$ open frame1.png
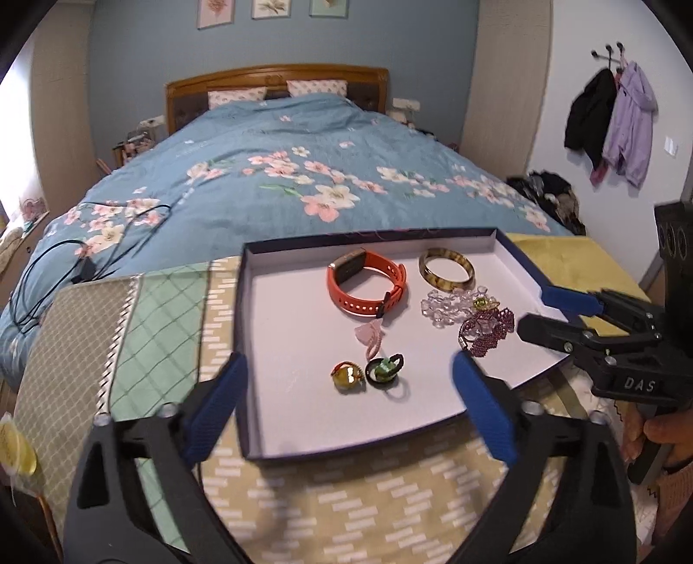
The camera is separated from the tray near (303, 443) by 0.137 m.
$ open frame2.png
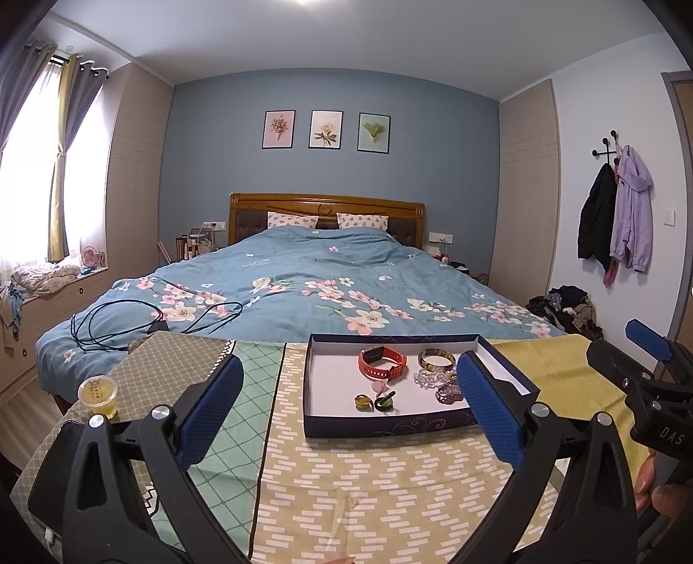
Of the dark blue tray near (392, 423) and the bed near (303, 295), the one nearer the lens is the dark blue tray.
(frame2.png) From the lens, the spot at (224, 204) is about 2.308 m away.
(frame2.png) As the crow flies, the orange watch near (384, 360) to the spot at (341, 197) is 2.097 m.
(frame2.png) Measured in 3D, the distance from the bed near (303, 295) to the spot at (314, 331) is 0.186 m.
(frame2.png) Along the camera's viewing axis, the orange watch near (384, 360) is 0.399 m out.
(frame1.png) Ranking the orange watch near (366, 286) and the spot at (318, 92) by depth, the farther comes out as the spot at (318, 92).
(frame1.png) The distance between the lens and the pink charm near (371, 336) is 0.195 m.
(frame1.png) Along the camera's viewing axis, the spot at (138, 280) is 0.220 m out.
